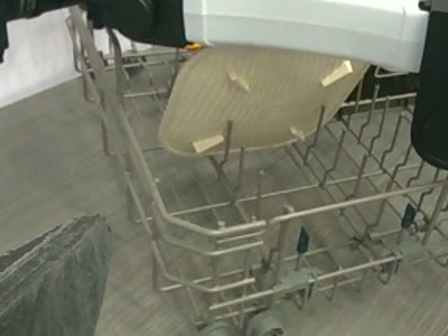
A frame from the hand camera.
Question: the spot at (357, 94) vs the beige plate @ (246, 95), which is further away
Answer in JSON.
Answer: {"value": "spot at (357, 94)"}

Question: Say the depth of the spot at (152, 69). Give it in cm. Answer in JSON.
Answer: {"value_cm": 85}

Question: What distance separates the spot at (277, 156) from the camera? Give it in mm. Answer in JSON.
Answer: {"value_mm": 727}

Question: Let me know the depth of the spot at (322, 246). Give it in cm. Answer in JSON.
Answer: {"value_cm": 62}

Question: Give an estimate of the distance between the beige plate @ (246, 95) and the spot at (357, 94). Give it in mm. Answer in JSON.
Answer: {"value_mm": 252}

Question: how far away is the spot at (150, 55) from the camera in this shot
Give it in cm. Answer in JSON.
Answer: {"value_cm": 84}

